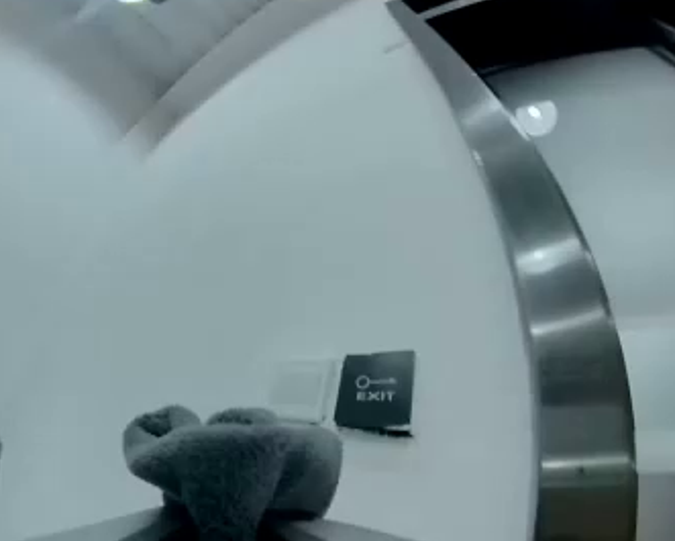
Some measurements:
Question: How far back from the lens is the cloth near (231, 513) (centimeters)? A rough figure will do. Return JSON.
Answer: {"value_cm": 7}

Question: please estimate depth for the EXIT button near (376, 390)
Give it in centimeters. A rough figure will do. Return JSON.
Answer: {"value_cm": 31}

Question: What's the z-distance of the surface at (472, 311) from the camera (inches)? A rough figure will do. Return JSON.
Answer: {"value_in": 13}

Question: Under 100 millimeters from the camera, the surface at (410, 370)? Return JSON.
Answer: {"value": false}

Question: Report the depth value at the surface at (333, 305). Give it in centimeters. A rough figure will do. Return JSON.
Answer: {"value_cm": 43}

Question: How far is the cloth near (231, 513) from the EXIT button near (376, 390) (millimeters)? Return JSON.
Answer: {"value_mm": 263}

